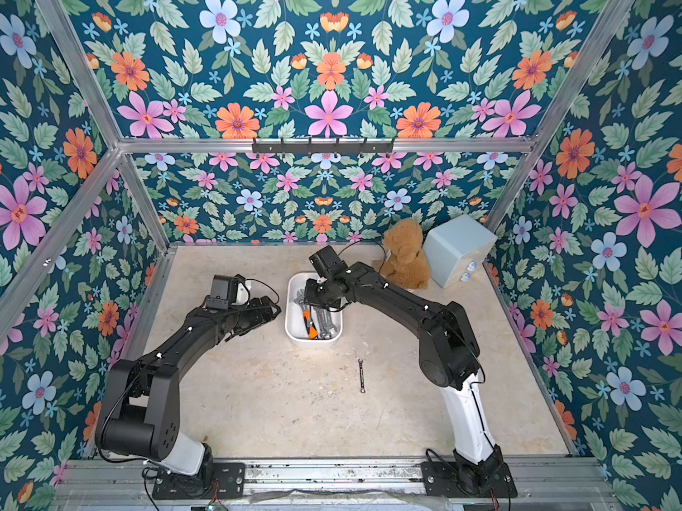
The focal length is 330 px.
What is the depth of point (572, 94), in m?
0.824
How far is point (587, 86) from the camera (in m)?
0.805
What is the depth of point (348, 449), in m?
0.799
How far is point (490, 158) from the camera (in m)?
1.002
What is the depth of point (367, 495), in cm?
74.2
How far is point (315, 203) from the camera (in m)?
1.141
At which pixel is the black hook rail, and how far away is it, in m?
(309, 147), 0.945 m
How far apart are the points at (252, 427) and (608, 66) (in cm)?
118.7
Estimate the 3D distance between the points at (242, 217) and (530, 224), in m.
0.923
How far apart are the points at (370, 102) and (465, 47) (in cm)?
24.0
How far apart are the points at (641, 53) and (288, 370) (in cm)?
105.3
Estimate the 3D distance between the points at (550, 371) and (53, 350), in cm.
127.5
